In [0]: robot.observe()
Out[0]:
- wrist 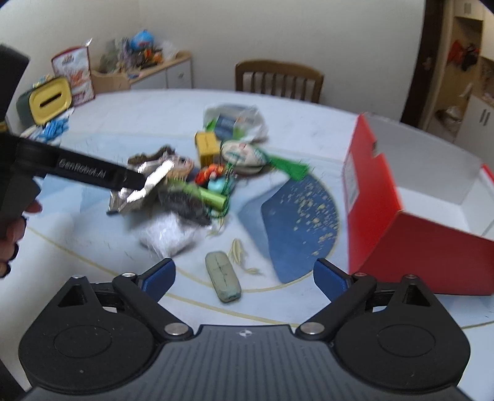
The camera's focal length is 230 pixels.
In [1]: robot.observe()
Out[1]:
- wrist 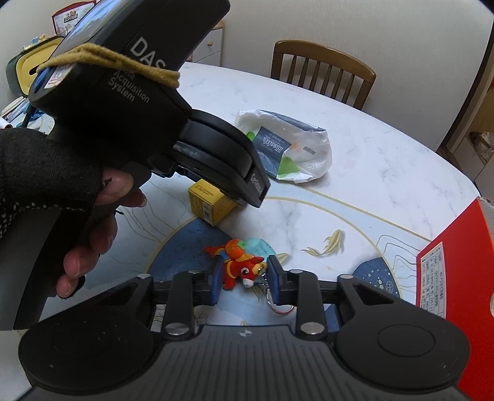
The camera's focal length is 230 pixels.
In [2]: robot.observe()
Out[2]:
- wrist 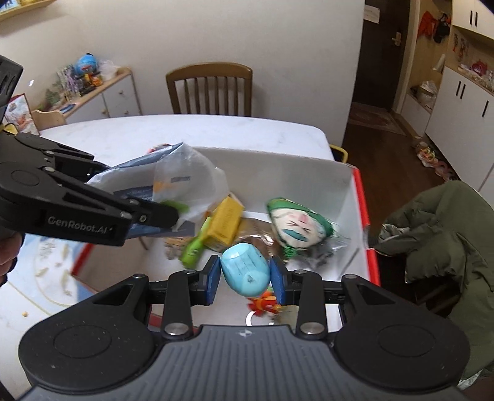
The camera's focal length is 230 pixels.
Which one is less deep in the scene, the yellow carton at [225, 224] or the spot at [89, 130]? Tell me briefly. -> The yellow carton at [225, 224] sits closer.
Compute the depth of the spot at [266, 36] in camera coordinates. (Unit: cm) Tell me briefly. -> Approximately 92.3 cm.
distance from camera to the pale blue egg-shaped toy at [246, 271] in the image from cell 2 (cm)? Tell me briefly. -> Estimated at 13.2 cm.
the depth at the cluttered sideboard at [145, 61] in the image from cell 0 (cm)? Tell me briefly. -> 93.4 cm.
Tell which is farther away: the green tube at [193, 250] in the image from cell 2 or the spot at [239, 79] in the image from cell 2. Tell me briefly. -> The spot at [239, 79] in the image from cell 2 lies farther out.
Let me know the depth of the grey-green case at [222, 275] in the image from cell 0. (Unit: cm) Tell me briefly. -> Estimated at 20.5 cm.
